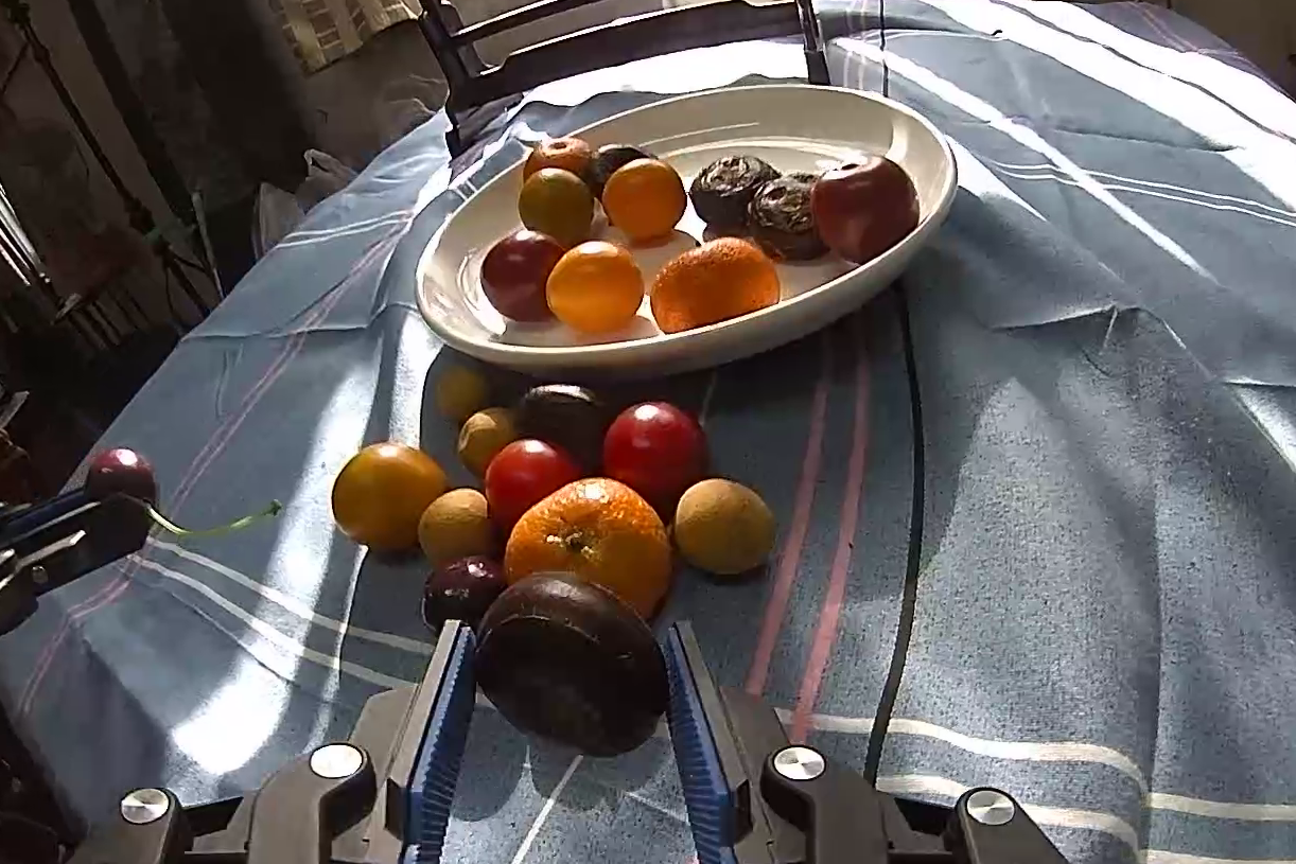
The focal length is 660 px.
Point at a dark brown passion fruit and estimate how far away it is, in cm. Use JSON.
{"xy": [573, 676], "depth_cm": 11.0}
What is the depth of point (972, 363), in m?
0.172
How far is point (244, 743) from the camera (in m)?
0.181
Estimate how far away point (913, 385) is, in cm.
18.6
